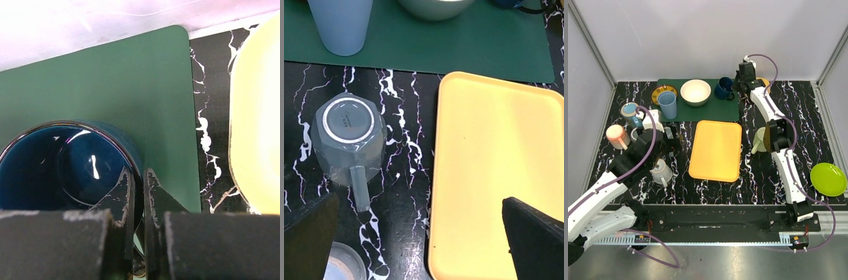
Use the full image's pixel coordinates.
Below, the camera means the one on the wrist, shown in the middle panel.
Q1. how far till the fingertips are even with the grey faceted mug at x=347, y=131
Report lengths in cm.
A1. Close to 11.1 cm.

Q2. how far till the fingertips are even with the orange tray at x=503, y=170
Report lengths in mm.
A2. I'd say 178 mm.

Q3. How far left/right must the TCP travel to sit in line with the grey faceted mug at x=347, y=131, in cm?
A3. Estimate: 7.1 cm to the left.

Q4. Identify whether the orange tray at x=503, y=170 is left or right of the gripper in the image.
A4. My answer: right.

